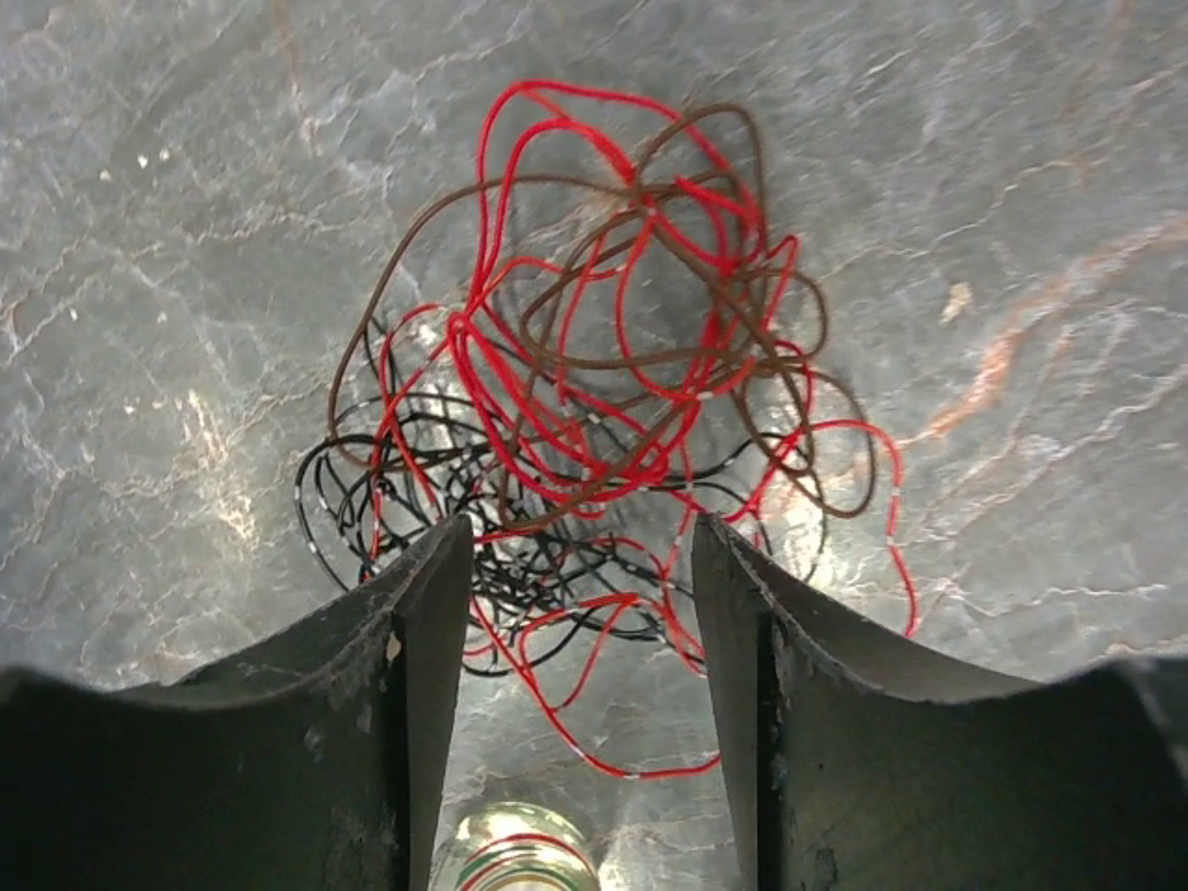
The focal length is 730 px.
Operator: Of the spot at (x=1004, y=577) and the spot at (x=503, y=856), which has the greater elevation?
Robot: The spot at (x=503, y=856).
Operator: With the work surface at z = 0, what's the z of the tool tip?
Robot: About 6.8 centimeters.
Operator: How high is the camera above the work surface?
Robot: About 20.3 centimeters.
